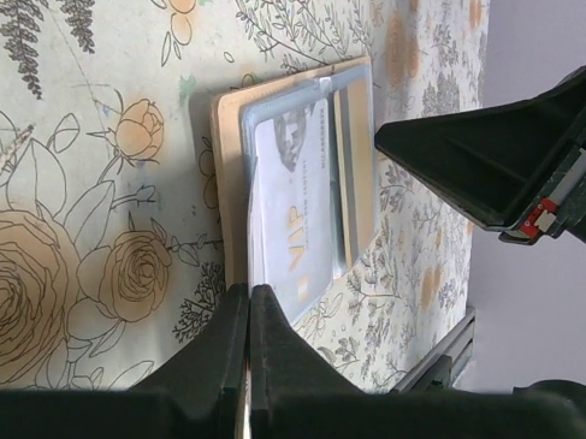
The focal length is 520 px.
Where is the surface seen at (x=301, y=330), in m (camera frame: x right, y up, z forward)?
(0.003, -0.051, 0.239)

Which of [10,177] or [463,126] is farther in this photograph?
[463,126]

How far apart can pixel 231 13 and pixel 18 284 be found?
0.112 meters

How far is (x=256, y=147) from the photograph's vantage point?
0.574ft

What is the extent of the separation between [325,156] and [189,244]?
0.271 feet

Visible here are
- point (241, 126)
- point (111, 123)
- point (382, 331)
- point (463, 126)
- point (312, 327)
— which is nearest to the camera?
point (111, 123)

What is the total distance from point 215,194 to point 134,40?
0.056 m

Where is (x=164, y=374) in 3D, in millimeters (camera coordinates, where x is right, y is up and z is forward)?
(-21, -25, 82)

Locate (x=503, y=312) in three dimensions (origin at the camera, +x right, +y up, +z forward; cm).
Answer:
(28.2, -12.5, 71.2)

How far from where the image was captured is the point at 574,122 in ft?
0.824

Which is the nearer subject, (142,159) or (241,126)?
(142,159)

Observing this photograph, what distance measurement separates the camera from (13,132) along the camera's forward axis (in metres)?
0.105

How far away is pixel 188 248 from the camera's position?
161 mm

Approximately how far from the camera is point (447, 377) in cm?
53.7

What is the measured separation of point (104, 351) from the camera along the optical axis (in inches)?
5.20

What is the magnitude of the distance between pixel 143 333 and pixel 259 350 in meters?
0.065

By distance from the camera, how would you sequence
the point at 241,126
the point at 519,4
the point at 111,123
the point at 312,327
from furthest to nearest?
the point at 519,4 > the point at 312,327 > the point at 241,126 > the point at 111,123

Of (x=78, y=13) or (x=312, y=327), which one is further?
(x=312, y=327)

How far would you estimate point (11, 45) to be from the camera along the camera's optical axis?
10.3cm

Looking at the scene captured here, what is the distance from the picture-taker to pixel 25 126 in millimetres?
108

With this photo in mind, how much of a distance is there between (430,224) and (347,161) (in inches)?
9.11

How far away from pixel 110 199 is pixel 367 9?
0.678 ft

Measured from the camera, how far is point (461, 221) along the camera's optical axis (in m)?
0.589
